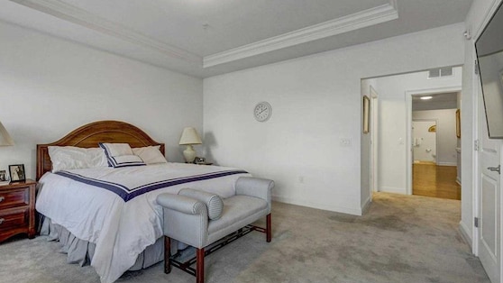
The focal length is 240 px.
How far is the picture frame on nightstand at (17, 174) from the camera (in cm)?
291.1
